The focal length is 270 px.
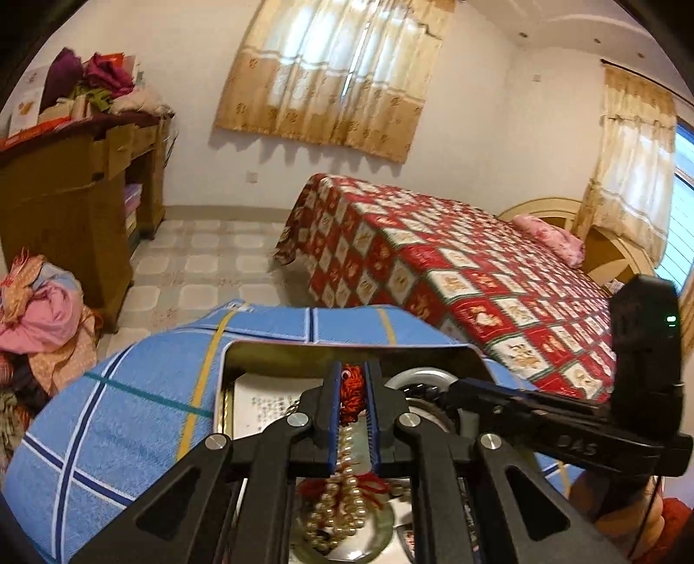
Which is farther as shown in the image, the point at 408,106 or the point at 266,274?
the point at 408,106

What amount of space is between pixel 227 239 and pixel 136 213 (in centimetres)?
65.7

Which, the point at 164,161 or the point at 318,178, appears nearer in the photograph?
the point at 318,178

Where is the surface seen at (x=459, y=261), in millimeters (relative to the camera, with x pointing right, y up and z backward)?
(249, 85, -565)

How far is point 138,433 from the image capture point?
0.114 meters

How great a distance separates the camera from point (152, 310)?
3.052 feet

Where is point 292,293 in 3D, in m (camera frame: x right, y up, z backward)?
(-0.290, 0.028, -1.318)

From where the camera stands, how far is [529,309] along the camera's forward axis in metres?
0.455

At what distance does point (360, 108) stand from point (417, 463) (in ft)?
6.847

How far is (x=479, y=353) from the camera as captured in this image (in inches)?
8.18

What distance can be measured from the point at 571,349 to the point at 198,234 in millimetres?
1938

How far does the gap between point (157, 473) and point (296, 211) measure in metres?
1.236

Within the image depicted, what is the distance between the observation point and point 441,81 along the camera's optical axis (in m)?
1.635

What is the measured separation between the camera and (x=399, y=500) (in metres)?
0.136

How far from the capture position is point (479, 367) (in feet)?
0.669

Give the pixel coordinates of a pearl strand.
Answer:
(338, 503)

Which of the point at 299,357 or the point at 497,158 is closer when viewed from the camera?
the point at 299,357

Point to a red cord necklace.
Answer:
(351, 390)

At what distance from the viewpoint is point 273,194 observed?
1.873m
